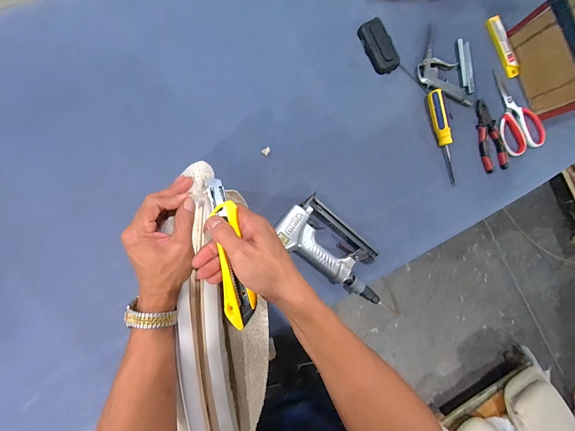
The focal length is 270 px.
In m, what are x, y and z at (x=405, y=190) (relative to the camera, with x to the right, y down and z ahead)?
(0.246, -0.053, 0.569)

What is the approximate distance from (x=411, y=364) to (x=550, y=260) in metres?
0.902

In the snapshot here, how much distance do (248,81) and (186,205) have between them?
328mm

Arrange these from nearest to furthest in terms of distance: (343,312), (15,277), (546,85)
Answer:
(15,277)
(546,85)
(343,312)

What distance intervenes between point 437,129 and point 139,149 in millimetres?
603

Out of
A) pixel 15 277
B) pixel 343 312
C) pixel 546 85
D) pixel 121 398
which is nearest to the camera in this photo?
pixel 121 398

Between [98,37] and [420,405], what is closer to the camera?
[420,405]

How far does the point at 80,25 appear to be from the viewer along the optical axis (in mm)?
509

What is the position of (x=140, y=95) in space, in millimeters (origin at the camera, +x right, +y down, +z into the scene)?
(-281, -230, 524)

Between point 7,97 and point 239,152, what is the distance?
1.395ft

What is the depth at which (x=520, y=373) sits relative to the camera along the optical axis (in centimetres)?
120.7

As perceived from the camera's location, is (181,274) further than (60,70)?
No

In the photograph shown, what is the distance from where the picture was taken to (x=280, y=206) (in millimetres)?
527

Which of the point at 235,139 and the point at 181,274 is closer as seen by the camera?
the point at 181,274

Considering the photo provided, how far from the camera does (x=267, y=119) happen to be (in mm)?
542

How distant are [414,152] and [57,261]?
0.725 metres

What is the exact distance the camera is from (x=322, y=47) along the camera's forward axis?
552mm

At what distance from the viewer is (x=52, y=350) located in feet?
1.599

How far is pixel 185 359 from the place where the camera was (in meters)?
0.320

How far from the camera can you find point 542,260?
1.414 metres

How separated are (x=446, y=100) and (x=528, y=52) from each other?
196 mm

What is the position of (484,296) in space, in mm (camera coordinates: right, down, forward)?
(1001, 413, 1384)

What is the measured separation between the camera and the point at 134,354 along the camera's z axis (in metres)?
0.290
